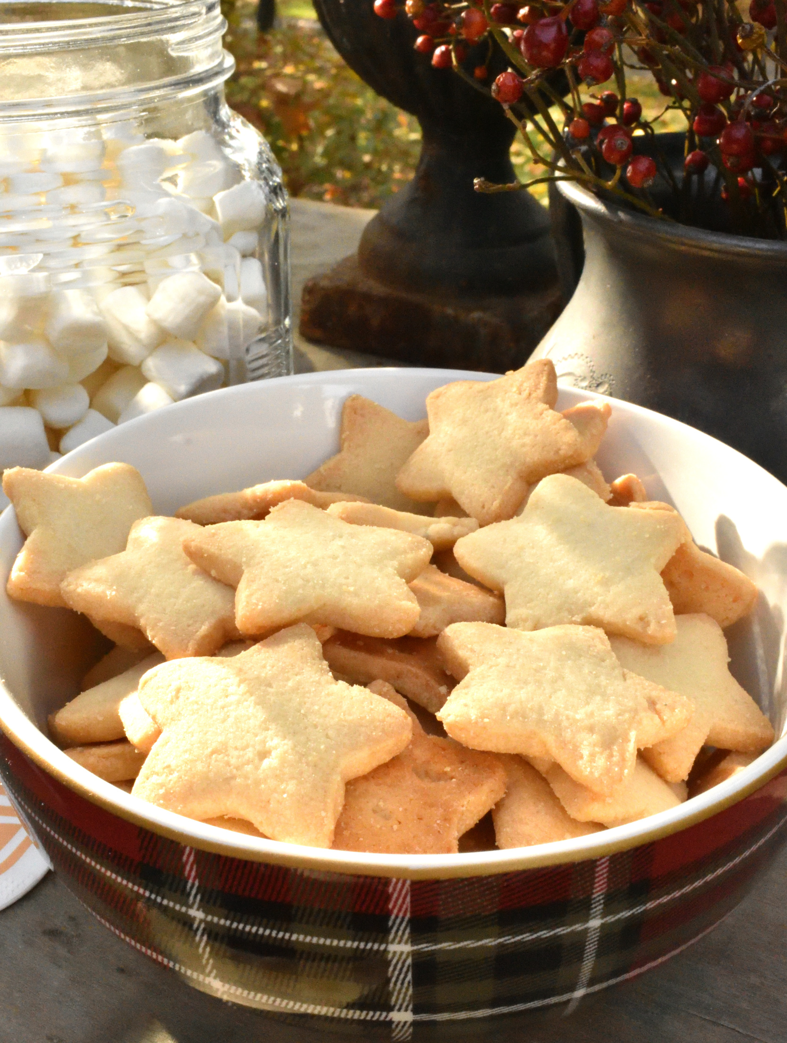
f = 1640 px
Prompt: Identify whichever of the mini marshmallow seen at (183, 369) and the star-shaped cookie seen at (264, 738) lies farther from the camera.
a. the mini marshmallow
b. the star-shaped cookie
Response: a

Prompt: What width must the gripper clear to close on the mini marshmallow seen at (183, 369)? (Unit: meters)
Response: 0.014 m.

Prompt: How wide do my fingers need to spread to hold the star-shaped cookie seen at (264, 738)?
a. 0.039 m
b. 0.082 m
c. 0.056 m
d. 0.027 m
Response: a

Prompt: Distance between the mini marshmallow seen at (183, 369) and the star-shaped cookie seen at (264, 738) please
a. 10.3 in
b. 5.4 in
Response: b

